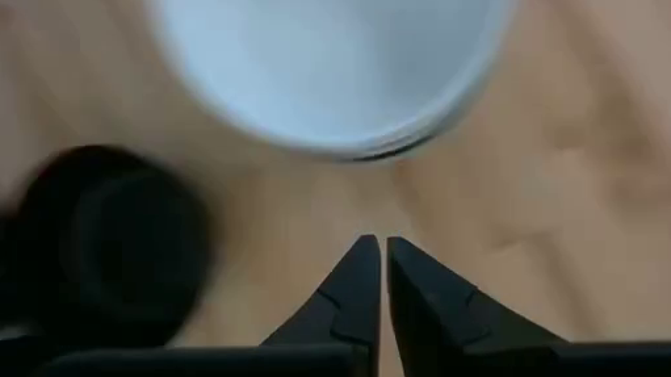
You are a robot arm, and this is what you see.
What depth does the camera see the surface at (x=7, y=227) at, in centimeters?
32.0 cm.

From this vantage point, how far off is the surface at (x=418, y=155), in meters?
0.318 m.

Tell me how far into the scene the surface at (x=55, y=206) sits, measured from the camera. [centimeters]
33.9 cm.

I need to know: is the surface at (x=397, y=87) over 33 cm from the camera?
No.

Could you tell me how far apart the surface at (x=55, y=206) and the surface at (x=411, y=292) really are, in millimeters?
345 mm.

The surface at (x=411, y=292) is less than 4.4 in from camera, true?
Yes.

